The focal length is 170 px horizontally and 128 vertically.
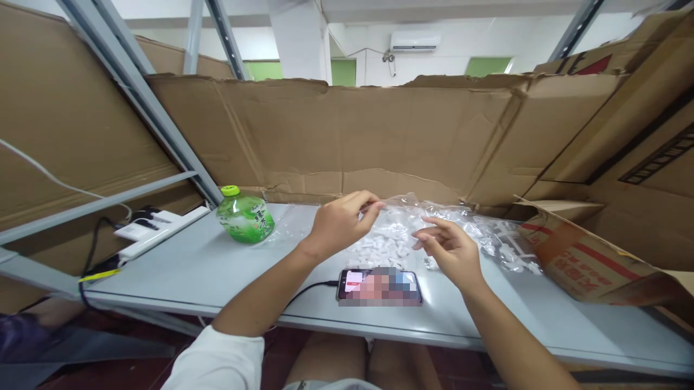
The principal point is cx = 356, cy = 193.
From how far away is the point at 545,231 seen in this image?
40.0cm

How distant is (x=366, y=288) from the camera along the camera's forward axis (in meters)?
0.314

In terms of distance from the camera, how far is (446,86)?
367 mm

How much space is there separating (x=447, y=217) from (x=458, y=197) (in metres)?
0.131

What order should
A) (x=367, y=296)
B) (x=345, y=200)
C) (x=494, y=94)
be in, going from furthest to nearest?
(x=494, y=94)
(x=367, y=296)
(x=345, y=200)

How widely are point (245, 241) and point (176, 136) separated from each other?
431 mm

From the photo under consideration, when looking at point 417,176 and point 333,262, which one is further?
point 417,176

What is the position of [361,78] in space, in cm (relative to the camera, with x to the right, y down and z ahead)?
(7.6, -254.1, 285.2)

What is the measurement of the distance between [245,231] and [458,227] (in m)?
0.442

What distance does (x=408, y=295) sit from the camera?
318mm

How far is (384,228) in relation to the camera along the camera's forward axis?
469 mm

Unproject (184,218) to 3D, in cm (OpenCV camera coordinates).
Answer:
(-51.7, 9.9, 51.1)

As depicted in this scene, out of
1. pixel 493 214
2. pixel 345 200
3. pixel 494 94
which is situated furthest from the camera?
pixel 493 214

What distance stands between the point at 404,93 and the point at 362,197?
0.363m

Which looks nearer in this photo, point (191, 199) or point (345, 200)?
point (345, 200)

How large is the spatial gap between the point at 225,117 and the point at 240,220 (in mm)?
374

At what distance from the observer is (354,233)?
0.690ft

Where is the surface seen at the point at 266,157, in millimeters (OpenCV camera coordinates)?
(-290, -152, 548)

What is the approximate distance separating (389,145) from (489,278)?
0.483 meters

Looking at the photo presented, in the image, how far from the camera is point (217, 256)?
0.438 meters

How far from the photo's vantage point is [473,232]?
0.441 m

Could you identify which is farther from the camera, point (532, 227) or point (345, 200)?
point (532, 227)

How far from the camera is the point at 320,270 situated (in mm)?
372
